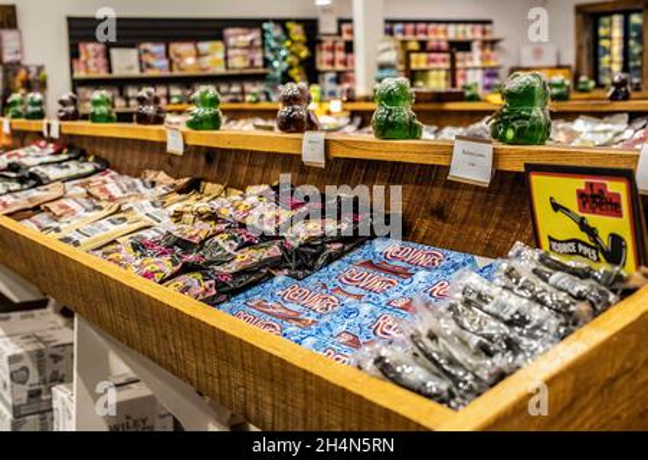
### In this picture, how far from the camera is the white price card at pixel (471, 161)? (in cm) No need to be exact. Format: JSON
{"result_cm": 183}

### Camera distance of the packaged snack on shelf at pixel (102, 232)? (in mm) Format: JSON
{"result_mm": 2326}

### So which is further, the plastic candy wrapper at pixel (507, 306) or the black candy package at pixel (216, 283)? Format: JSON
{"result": "black candy package"}

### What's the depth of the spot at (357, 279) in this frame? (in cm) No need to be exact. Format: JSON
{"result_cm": 187}

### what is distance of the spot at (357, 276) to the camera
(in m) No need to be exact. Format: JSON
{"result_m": 1.88}

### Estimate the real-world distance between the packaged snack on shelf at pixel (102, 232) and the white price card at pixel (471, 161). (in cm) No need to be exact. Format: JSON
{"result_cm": 85}

